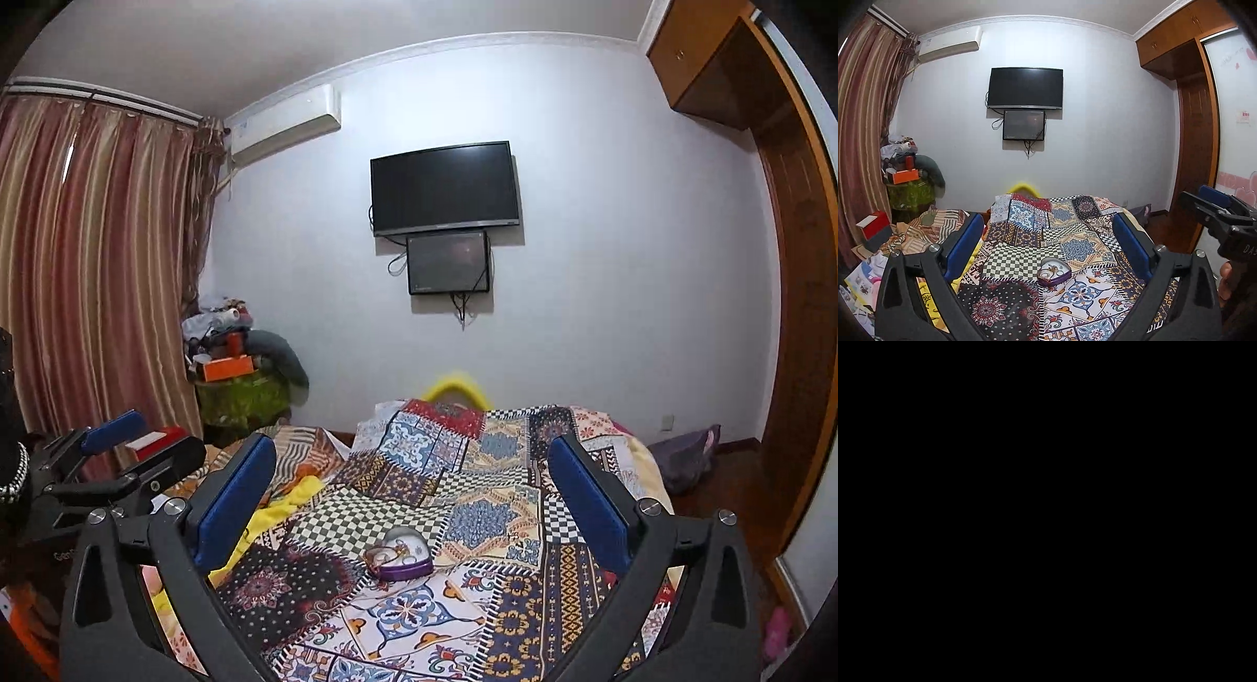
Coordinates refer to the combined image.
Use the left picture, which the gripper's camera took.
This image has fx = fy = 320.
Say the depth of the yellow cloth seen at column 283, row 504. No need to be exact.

63 centimetres

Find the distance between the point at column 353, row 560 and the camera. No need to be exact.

44 centimetres

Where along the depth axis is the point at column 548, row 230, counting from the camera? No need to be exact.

140 centimetres

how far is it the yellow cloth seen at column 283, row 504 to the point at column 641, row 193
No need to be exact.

194 centimetres

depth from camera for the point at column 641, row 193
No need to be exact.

120 centimetres

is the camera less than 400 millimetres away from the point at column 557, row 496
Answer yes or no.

no

